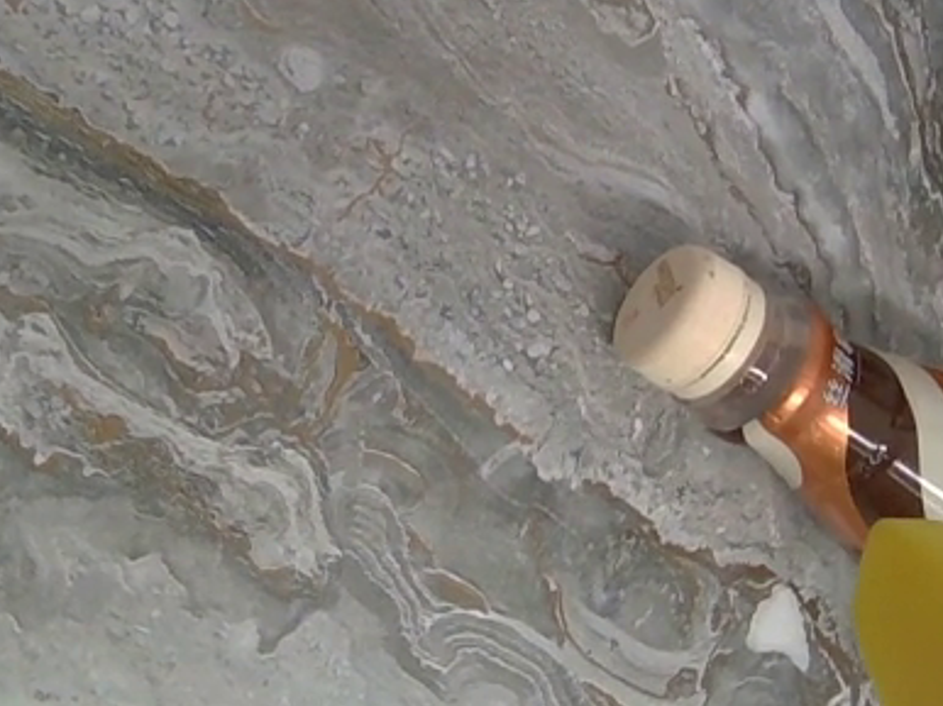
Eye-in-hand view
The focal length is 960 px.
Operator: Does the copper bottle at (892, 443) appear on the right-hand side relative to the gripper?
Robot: Yes.
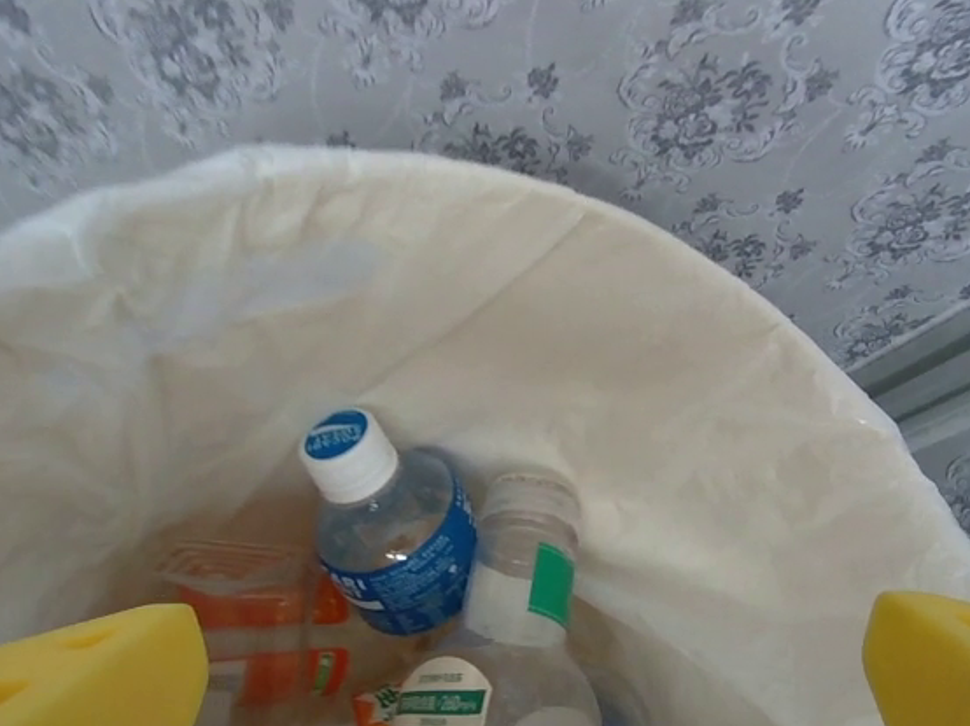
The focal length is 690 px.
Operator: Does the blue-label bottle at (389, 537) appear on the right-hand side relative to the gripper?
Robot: No.
